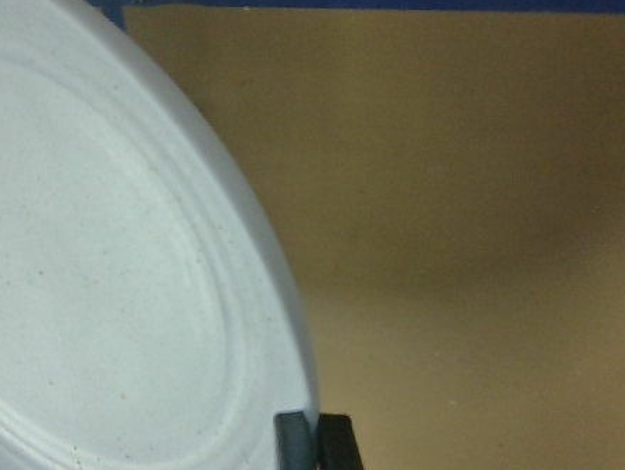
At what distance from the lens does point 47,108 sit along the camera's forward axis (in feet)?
0.625

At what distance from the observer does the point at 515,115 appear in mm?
204

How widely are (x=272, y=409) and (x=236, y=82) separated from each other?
11.8 cm

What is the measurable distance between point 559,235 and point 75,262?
158 mm

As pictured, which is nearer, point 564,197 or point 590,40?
point 590,40

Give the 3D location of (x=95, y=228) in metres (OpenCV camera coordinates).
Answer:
(-0.069, -0.002, 0.205)

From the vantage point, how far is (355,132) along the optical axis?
22.9 centimetres

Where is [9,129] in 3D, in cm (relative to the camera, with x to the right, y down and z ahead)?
(-9.6, -3.3, 20.1)

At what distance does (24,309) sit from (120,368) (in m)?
0.044

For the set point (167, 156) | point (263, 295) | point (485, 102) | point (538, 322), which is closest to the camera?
point (263, 295)

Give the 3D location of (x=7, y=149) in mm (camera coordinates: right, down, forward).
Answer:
(-98, -27, 204)

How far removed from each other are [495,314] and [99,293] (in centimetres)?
13.9

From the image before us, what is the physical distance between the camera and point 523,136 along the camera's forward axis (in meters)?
0.206

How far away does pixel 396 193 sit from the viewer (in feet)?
0.768

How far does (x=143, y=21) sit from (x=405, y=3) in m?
0.100

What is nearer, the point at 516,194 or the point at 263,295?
the point at 263,295

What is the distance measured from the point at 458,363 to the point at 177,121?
0.168 meters

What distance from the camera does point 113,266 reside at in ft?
0.683

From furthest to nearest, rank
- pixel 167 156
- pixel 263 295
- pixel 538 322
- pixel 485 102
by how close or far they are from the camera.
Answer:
pixel 538 322 > pixel 485 102 > pixel 167 156 > pixel 263 295

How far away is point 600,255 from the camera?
0.707 ft

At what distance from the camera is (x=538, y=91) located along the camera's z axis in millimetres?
198

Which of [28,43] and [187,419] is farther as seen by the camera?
[187,419]

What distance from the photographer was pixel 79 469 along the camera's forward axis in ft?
0.825
